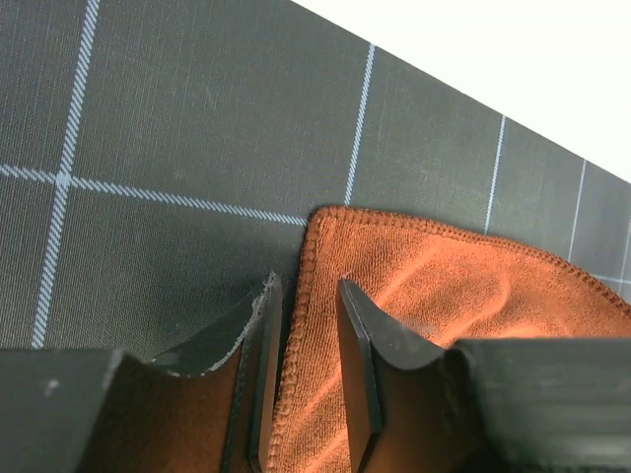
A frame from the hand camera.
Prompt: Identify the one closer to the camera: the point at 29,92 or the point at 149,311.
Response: point at 29,92

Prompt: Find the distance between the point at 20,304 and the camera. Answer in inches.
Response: 4.3

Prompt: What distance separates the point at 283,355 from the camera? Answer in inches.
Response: 6.4

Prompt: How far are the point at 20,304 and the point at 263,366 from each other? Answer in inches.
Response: 2.9

